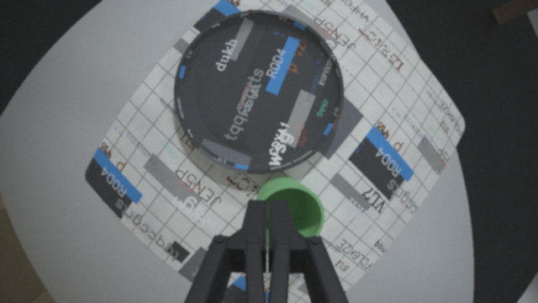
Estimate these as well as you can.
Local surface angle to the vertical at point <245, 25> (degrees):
66
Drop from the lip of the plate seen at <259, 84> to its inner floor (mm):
10
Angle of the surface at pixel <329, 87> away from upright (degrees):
64
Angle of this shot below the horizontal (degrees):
86
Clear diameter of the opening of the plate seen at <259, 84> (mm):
141
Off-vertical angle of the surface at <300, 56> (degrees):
90
